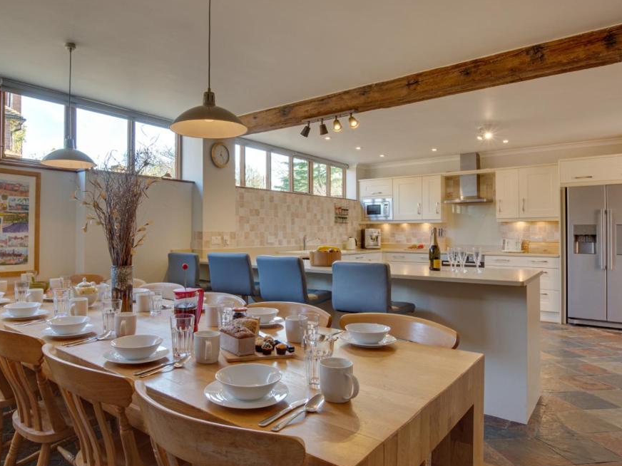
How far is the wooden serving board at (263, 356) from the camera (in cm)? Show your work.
Edges: (221, 355), (295, 357)
True size ≈ 25.6 cm
Size in the image = √((295 - 221)² + (357 - 355)²) = 74 px
Focal length ≈ 400 px
Depth = focal length × true size / size in the image = 400 × 25.6 / 74 = 138.4 cm
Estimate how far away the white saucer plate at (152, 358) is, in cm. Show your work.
Edges: (104, 358), (168, 353)
True size ≈ 21.7 cm
Size in the image = √((168 - 104)² + (358 - 353)²) = 64 px
Depth = focal length × true size / size in the image = 400 × 21.7 / 64 = 135.6 cm
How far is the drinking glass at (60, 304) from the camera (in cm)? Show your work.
Edges: (61, 288), (62, 316)
True size ≈ 14.4 cm
Size in the image = √((62 - 61)² + (316 - 288)²) = 28 px
Depth = focal length × true size / size in the image = 400 × 14.4 / 28 = 205.7 cm
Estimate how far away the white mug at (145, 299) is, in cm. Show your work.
Edges: (144, 290), (144, 312)
True size ≈ 12.7 cm
Size in the image = 312 - 290 = 22 px
Depth = focal length × true size / size in the image = 400 × 12.7 / 22 = 230.9 cm
